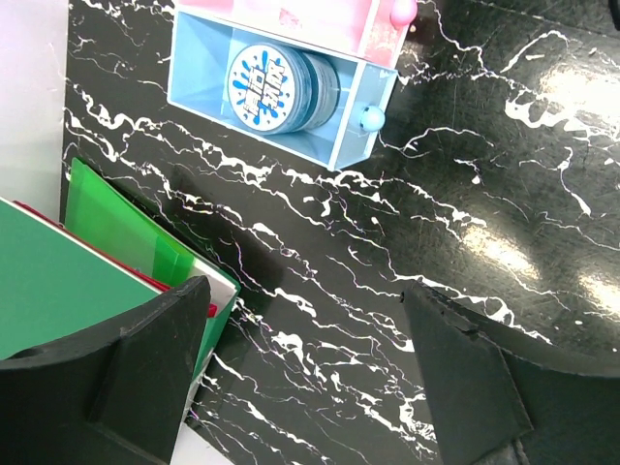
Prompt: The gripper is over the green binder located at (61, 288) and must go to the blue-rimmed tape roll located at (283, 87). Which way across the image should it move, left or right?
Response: Right

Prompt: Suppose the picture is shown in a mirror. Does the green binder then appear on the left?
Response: No

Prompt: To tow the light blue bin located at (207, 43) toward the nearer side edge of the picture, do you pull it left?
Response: Yes

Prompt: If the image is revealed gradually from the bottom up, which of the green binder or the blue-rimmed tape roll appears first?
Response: The green binder

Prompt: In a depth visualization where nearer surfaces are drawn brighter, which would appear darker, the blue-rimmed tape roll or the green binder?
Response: The green binder

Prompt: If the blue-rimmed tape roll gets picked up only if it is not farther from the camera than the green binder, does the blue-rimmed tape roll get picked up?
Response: Yes

